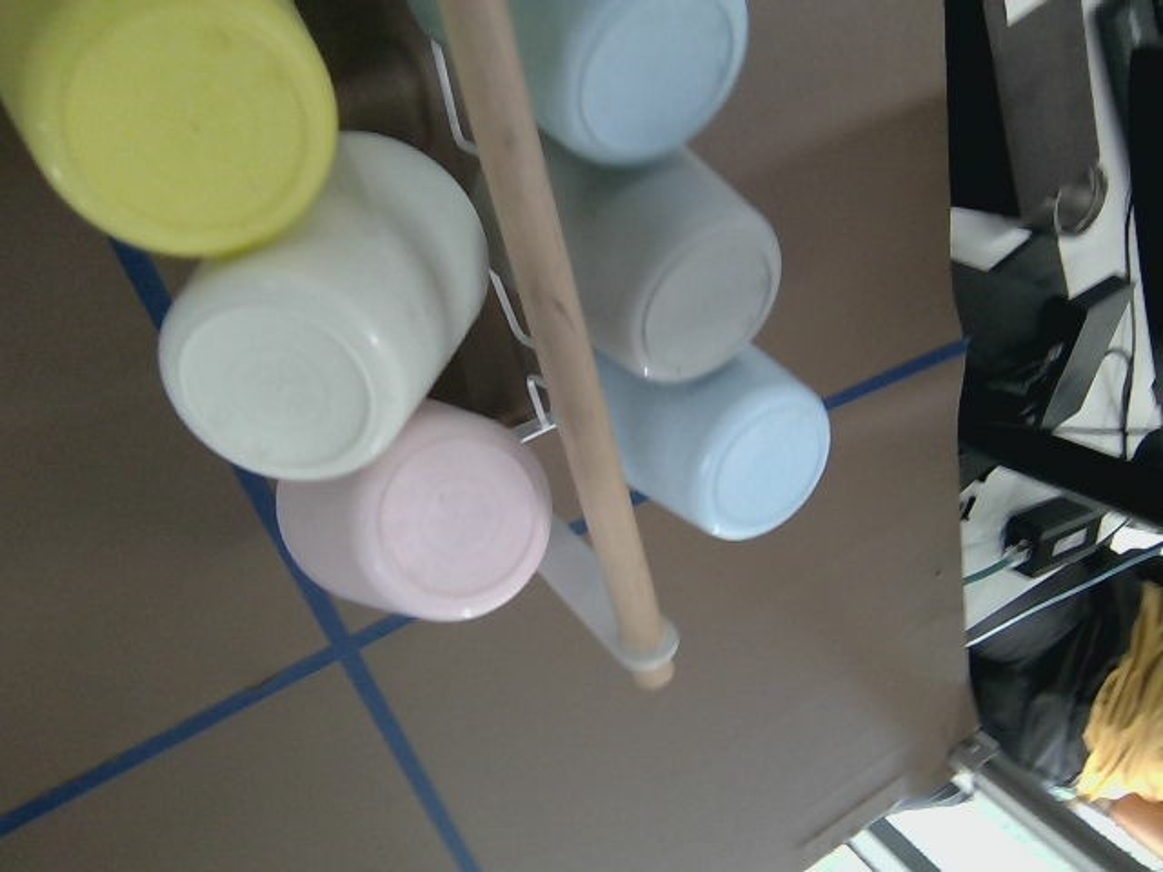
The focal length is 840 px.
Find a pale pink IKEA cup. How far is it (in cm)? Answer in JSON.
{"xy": [433, 535], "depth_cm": 22.2}
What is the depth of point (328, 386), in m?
0.20
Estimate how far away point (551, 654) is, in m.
0.47
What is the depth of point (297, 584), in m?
0.38
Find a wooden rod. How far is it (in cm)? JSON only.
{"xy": [466, 31], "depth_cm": 16.6}
